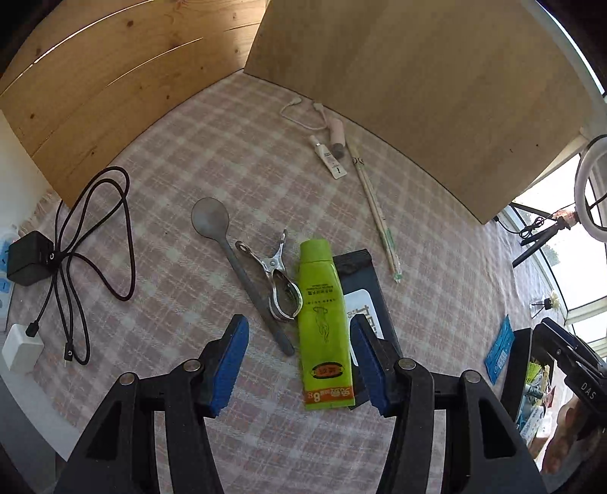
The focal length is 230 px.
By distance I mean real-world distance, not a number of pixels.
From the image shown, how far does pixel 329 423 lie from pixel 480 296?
11.82 inches

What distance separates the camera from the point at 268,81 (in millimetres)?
298

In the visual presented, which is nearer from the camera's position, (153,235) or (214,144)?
(153,235)

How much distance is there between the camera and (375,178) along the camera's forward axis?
0.943 feet

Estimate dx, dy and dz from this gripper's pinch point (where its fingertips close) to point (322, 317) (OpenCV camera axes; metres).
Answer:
(0.017, 0.011, 0.045)

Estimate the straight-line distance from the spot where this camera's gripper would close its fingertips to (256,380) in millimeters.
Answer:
86

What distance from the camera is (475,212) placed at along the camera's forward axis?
34.6 centimetres

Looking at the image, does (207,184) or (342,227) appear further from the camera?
(342,227)

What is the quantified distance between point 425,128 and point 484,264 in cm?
25.2

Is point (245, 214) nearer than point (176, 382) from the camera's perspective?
No

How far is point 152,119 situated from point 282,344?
0.31 meters

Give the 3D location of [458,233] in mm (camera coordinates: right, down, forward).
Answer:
(255, -40, 313)

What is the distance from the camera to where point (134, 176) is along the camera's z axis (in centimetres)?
19.4

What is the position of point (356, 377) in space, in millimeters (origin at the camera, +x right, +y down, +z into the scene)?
(50, 105, 183)

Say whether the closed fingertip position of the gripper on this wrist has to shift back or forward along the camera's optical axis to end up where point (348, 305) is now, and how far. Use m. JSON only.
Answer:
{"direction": "forward", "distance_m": 0.070}

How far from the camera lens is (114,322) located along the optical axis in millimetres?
148

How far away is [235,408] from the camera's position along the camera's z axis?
0.517 feet

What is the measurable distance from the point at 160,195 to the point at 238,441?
239mm

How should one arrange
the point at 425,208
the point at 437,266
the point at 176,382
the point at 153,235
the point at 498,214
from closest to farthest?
the point at 176,382 < the point at 153,235 < the point at 437,266 < the point at 425,208 < the point at 498,214

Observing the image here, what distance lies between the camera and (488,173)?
28.0 centimetres

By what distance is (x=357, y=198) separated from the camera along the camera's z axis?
0.867 feet

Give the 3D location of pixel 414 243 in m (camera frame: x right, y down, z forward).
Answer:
(0.145, -0.019, 0.271)

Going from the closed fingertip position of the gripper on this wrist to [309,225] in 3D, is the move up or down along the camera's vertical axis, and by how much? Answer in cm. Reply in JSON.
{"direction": "up", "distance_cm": 6.7}

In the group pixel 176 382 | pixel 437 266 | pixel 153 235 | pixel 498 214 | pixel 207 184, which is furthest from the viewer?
pixel 498 214

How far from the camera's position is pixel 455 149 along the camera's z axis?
0.924 ft

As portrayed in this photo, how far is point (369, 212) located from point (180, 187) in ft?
0.69

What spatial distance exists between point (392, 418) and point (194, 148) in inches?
14.41
